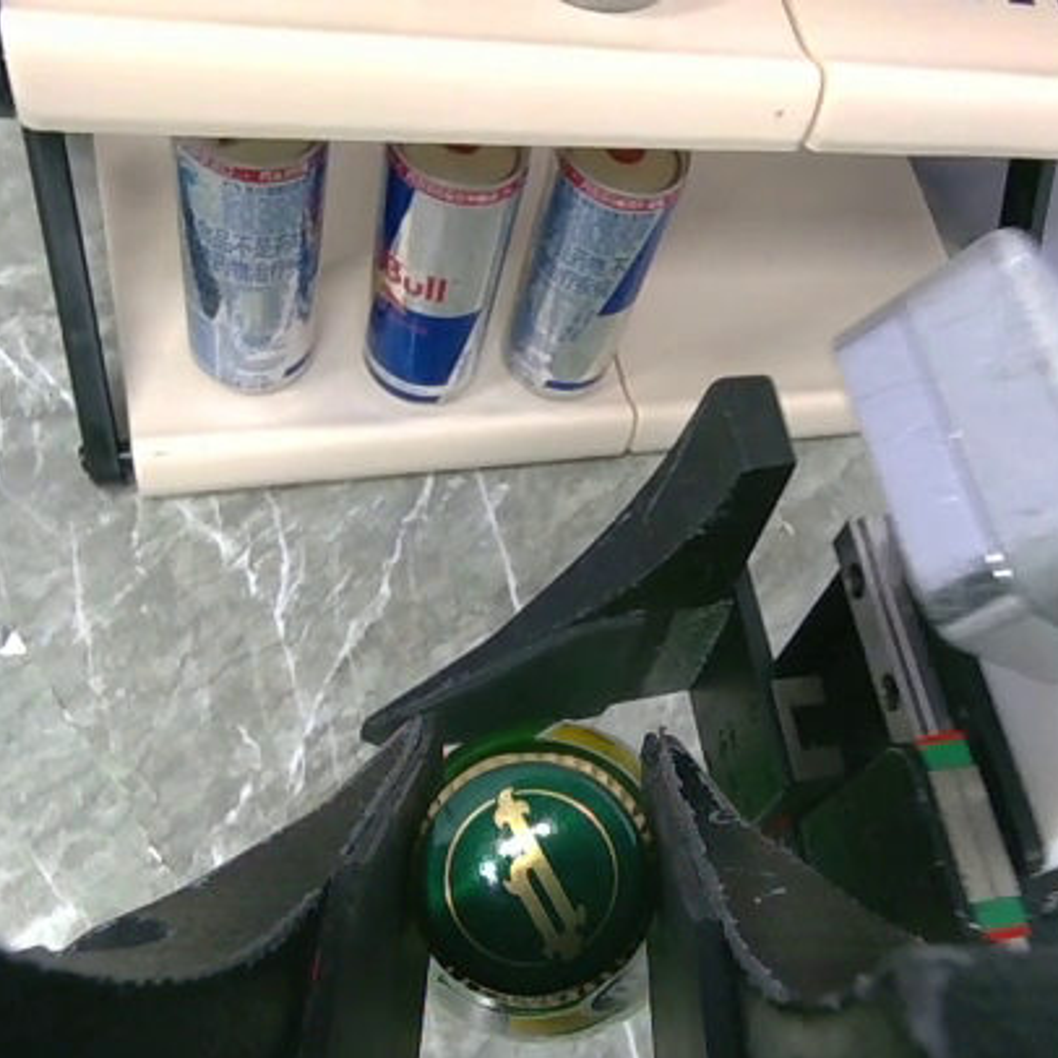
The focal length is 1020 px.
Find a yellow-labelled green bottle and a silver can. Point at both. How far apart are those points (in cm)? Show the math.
Yellow-labelled green bottle: pixel (538, 879), depth ≈ 9.1 cm
Silver can: pixel (248, 194), depth ≈ 34.4 cm
Gap in the image plane ≈ 20.4 cm
Depth gap = 34.4 - 9.1 = 25.3 cm
Straight-line distance = sqrt(gap in the image plane^2 + depth gap^2) = sqrt(20.4^2 + 25.3^2) = 32.5 cm
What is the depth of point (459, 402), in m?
0.476
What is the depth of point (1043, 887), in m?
0.166
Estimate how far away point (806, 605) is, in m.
0.524
